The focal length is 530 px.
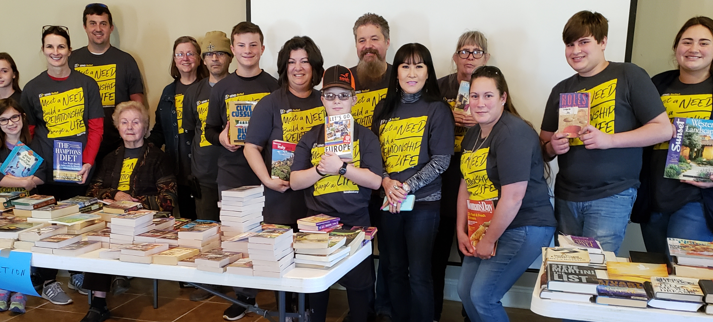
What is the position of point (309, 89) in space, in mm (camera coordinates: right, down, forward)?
(-242, -372, 2762)

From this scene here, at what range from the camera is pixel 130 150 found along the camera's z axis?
11.3ft

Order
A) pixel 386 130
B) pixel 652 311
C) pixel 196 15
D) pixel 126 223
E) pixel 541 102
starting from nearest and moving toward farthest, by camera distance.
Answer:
pixel 652 311, pixel 126 223, pixel 386 130, pixel 541 102, pixel 196 15

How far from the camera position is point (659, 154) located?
7.75ft

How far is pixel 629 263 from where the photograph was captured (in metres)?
1.75

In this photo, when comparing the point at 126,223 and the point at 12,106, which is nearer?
the point at 126,223

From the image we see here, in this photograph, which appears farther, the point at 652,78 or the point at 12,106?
the point at 12,106

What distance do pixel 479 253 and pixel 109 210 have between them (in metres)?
1.79

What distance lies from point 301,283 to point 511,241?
0.98 meters

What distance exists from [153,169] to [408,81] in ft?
6.02

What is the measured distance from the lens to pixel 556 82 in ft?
10.4

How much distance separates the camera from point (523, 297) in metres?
3.44

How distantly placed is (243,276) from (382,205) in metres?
0.95

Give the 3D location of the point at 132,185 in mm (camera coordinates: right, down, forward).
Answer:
(-1408, 155, 3383)

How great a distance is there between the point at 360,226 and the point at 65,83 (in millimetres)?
2382

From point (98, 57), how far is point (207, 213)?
1584mm

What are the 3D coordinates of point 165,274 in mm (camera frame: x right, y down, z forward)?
(-714, 423, 2002)

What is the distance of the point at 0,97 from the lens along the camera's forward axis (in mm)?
3773

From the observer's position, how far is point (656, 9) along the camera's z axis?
309cm

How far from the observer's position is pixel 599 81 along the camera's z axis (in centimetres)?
228

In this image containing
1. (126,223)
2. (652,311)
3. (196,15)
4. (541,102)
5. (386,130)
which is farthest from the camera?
(196,15)

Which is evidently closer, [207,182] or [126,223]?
[126,223]

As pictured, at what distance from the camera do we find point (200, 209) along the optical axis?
347cm
